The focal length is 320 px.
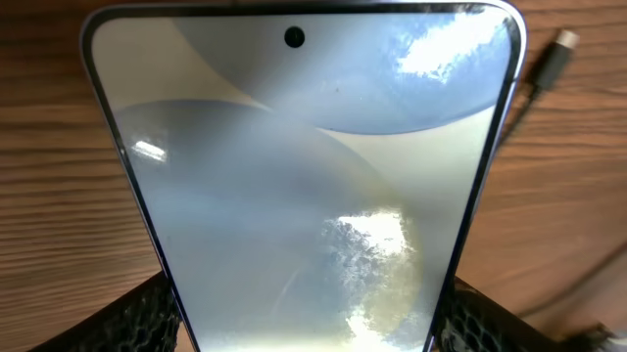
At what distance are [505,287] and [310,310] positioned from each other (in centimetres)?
28.4

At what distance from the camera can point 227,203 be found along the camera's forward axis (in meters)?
0.067

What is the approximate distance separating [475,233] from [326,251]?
0.190 meters

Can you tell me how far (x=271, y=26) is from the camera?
51mm

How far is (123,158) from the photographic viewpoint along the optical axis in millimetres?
63

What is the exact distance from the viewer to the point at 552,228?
0.842 feet

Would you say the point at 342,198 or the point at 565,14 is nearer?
the point at 342,198

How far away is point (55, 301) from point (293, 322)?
0.135 meters

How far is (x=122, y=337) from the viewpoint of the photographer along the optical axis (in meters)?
0.064

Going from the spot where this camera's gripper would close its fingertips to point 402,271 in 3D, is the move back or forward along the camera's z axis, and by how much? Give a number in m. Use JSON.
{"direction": "back", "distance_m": 0.018}

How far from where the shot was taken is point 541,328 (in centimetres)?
39.2

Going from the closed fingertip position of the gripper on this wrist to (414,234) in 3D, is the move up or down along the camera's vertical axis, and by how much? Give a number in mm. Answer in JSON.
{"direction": "up", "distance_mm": 21}

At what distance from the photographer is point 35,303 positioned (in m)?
0.147

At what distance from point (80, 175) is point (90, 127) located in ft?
0.070

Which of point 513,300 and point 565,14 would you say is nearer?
point 565,14

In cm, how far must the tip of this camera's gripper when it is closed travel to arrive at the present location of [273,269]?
2.4

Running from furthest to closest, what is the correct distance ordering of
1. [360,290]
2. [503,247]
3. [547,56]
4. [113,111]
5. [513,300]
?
[513,300] → [503,247] → [547,56] → [360,290] → [113,111]

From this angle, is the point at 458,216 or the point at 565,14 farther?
the point at 565,14

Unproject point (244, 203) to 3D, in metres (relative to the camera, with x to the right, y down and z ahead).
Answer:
(-0.015, 0.006, 0.067)

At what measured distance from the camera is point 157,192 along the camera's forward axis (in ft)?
0.217

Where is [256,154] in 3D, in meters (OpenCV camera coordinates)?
(-0.011, -0.004, 0.061)

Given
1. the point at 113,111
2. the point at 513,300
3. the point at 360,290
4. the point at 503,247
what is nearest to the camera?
the point at 113,111

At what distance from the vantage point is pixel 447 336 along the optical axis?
0.088 meters

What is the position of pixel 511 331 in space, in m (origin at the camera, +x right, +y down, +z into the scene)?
(0.039, 0.031, 0.062)

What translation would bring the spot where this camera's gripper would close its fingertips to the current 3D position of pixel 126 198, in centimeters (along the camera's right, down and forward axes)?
(-7.7, -2.4, 3.6)

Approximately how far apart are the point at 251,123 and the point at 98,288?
5.83 inches

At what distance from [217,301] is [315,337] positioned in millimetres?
30
